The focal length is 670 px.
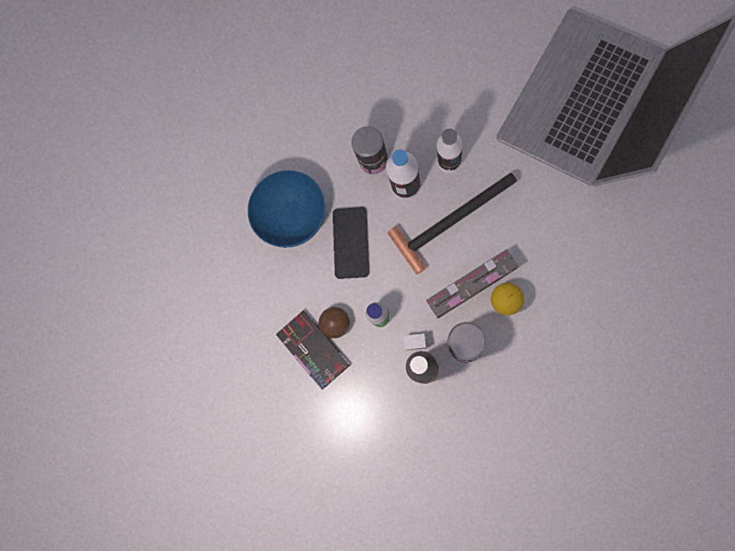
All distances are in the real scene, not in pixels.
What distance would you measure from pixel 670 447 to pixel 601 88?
757 millimetres

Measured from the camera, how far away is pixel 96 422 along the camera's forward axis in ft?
4.809

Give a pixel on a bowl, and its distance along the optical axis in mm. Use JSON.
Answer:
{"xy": [286, 208], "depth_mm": 1492}

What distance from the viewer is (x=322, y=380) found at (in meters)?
1.399

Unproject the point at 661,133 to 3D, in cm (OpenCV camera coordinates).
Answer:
(54.8, -26.4, 124.5)

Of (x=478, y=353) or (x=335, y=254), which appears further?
(x=335, y=254)

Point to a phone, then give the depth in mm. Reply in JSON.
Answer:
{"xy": [350, 242], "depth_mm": 1455}

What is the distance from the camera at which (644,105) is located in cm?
138.1

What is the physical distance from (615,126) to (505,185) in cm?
26.6

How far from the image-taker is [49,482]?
4.778ft

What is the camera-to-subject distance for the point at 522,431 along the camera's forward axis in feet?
4.434

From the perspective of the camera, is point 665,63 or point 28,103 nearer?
point 665,63

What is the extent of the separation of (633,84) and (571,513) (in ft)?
2.963

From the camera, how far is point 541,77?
1.461 metres

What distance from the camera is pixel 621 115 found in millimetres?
1425

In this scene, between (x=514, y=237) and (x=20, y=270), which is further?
(x=20, y=270)

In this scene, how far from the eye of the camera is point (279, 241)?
4.785 ft

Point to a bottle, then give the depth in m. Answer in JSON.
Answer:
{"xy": [449, 151], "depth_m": 1.346}

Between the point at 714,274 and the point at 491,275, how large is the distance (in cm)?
45.0

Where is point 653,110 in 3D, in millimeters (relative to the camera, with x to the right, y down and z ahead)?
(569, -328, 1328)

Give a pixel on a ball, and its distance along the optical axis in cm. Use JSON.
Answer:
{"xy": [333, 322], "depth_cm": 137.1}
